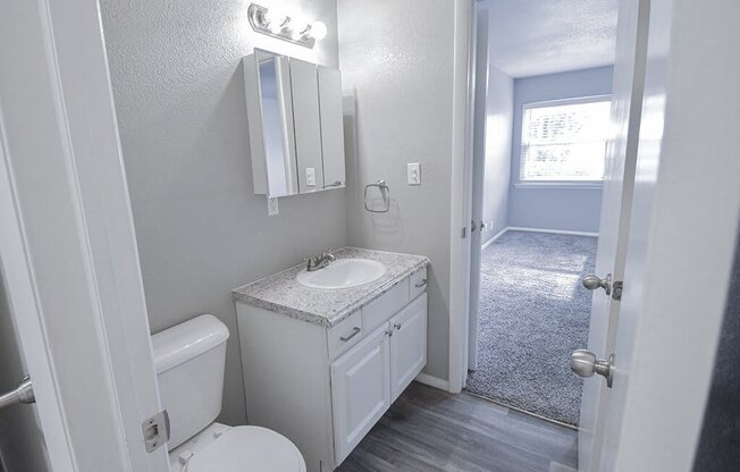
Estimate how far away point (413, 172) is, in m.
2.07
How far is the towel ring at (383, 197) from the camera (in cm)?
219.3
